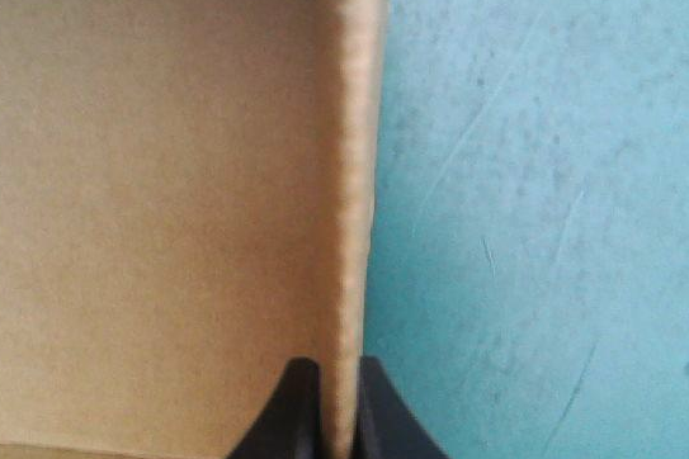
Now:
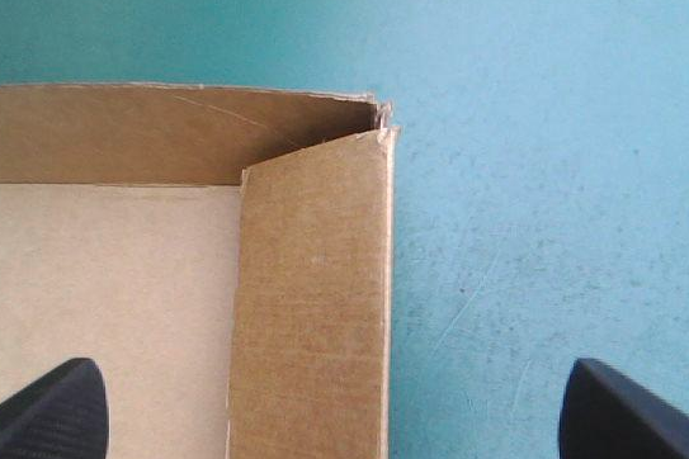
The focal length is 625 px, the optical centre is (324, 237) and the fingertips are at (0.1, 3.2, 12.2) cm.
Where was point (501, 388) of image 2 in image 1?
[539, 233]
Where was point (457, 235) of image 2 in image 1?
out of view
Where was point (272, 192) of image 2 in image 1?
out of view
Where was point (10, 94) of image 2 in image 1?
out of view
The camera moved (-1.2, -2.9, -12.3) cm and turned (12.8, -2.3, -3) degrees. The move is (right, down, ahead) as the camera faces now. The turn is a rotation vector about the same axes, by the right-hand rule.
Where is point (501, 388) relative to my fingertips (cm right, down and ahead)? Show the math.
Same point in image 1: (539, 233)
Lens distortion: small
Corrected for the turn = (539, 233) rotated by (-12.8, 2.3, 3) degrees = (570, 388)
Shift in x = 570 - 501 = 69 px
Pixels from centre = 570 - 324 = 246 px
Depth = (focal length × move right - pixels from centre × move ahead) / shift = (625 × (-1.2) - 246 × (-12.3)) / 69 = (-750 - (-3025.8)) / 69 = 2275.8 / 69 = 33.0 cm
Right of the camera = (x - centre x) × depth / focal length = (501 - 324) × 33.0 / 625 = 9.3 cm
Down from the camera = (y - centre y) × depth / focal length = (388 - 237) × 33.0 / 625 = 8.0 cm
Offset = (right, down, depth) - fingertips = (9.3, 8.0, 33.0) - (0.1, 3.2, 12.2) = (9.2, 4.8, 20.8) cm
Between the fingers? no
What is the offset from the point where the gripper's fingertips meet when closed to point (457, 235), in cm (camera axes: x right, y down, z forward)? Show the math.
Same point in image 1: out of view, so can't triangulate
Depth ≈ 33.7 cm
Right of the camera = (x - centre x) × depth / focal length = (457 - 324) × 33.7 / 625 = 7.2 cm
Down from the camera = (y - centre y) × depth / focal length = (235 - 237) × 33.7 / 625 = -0.1 cm
Offset = (right, down, depth) - fingertips = (7.2, -0.1, 33.7) - (0.1, 3.2, 12.2) = (7.1, -3.3, 21.5) cm
Between the fingers? no
